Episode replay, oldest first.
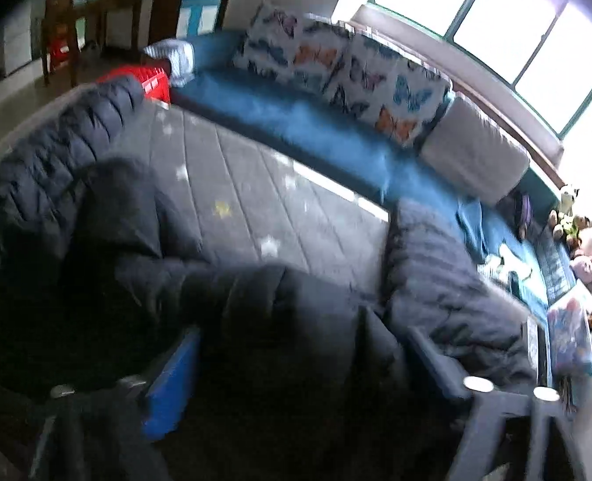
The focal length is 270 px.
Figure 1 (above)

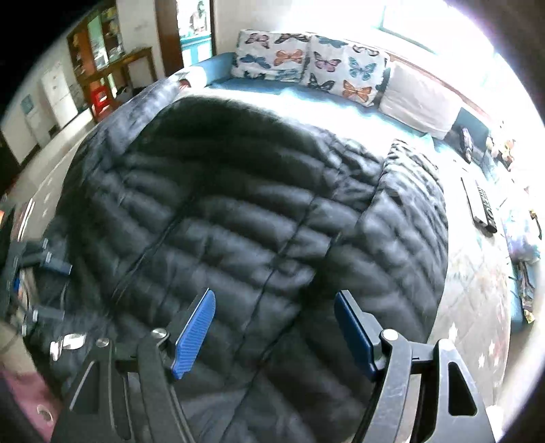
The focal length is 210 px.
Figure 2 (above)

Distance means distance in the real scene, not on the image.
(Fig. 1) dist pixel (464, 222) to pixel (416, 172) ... 0.3 metres.
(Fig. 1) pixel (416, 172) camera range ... 1.2 metres.
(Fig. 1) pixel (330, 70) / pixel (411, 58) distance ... 0.5 metres.
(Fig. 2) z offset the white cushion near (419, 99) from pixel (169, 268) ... 0.8 metres.
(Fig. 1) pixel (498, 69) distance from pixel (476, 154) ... 1.3 metres.
